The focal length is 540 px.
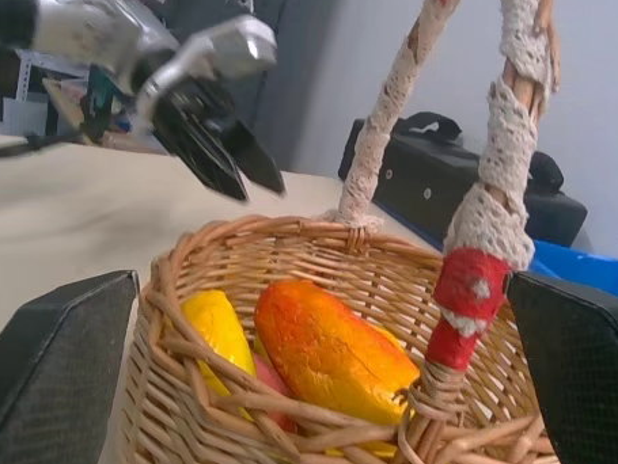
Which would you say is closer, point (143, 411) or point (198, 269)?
point (143, 411)

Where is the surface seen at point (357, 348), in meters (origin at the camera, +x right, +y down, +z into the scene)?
(0.021, 0.051, 0.235)

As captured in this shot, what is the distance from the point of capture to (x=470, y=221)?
0.133 meters

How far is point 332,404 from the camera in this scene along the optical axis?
0.693ft

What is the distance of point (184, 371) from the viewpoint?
16.0cm

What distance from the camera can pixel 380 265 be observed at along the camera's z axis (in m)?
0.346

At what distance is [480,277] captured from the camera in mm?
126

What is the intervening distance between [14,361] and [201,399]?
0.094 meters

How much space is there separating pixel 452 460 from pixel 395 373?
0.081m

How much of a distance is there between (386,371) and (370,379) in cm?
1.1

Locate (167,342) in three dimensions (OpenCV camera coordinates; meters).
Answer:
(-0.044, 0.035, 0.166)

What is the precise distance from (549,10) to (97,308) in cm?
14.0

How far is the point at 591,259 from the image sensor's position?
0.706 metres

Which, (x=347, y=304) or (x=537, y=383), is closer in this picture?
(x=537, y=383)

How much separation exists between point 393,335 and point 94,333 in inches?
11.56

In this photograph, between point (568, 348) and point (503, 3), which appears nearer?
point (568, 348)

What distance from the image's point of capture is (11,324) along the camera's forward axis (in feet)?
0.225

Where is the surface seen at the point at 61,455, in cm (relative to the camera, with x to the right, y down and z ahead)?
(-3.1, 2.8, 6.6)

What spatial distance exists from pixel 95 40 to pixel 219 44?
3.41 inches

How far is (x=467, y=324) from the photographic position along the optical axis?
0.416 ft

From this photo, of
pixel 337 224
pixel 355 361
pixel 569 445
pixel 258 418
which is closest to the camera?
pixel 569 445

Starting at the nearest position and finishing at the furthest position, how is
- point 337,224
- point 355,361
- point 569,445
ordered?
point 569,445 → point 355,361 → point 337,224

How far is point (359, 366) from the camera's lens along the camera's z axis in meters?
0.223
